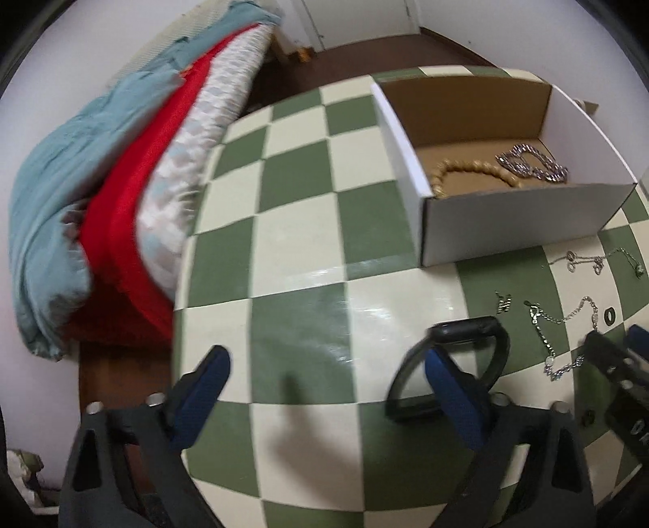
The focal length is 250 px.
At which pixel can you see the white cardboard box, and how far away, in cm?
[506, 219], 10.3 cm

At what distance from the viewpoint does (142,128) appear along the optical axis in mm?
395

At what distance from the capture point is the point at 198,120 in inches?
14.59

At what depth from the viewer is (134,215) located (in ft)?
0.83

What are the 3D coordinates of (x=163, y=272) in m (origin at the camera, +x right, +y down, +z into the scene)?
(-0.214, -0.004, 0.276)

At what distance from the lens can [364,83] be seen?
26.4 cm

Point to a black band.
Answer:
(464, 330)

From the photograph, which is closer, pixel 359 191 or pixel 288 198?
pixel 359 191

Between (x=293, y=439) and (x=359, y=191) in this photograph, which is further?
(x=359, y=191)

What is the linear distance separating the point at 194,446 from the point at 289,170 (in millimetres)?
270

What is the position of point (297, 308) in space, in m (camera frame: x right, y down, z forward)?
(-0.020, 0.022, 0.172)

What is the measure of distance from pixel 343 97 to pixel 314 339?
0.948 ft

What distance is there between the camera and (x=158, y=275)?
0.905ft

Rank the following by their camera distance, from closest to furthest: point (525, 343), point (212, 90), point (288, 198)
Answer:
point (525, 343), point (288, 198), point (212, 90)

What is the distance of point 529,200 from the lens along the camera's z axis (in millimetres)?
87

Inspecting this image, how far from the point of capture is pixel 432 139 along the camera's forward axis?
0.18 metres

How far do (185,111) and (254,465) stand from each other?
60.6 cm

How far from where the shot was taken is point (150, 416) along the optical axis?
0.176 ft

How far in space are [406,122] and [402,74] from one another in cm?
18.0
